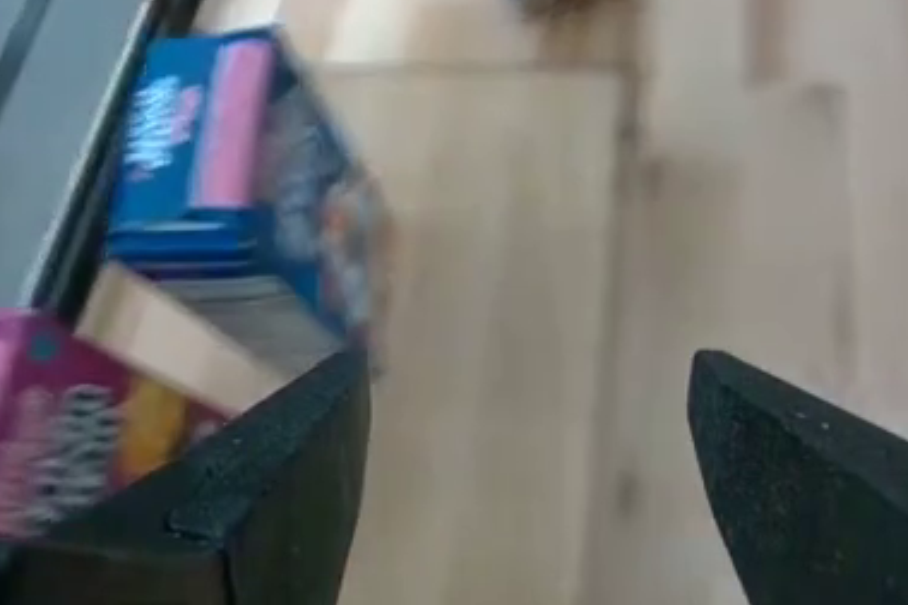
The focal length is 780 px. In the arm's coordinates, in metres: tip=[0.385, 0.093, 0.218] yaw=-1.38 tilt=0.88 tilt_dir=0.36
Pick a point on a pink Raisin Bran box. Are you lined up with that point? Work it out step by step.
Pink Raisin Bran box: pixel (8, 423)
Going straight down, the gripper lands at: (607, 571)
Gap right in the picture ≈ -0.141 m
Gap up in the picture ≈ 0.020 m
Picture right, in the arm's axes = (cos(yaw), sin(yaw)) = (cos(-1.38), sin(-1.38)) = (0.190, -0.982)
Picture up, in the arm's axes = (-sin(yaw), cos(yaw)) = (0.982, 0.190)
Move = gap right × picture right + gap up × picture up = -0.141 × (0.190, -0.982) + 0.020 × (0.982, 0.190) = (-0.007, 0.142) m
New position = tip + move = (0.385, 0.093) + (-0.007, 0.142) = (0.378, 0.235) m
Length of the move = √((-0.007)² + 0.142²) = 0.142 m
Lined up (within 0.02 m)? 0.142 ≥ 0.02, so no
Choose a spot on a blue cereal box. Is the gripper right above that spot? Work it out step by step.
Blue cereal box: pixel (248, 226)
Going straight down, the gripper lands at: (607, 571)
Gap right in the picture ≈ -0.078 m
Gap up in the picture ≈ 0.066 m
Picture right, in the arm's axes = (cos(yaw), sin(yaw)) = (cos(-1.38), sin(-1.38)) = (0.190, -0.982)
Picture up, in the arm's axes = (-sin(yaw), cos(yaw)) = (0.982, 0.190)
Move = gap right × picture right + gap up × picture up = -0.078 × (0.190, -0.982) + 0.066 × (0.982, 0.190) = (0.050, 0.089) m
New position = tip + move = (0.385, 0.093) + (0.050, 0.089) = (0.435, 0.182) m
Length of the move = √(0.050² + 0.089²) = 0.102 m
Lined up (within 0.02 m)? 0.102 ≥ 0.02, so no
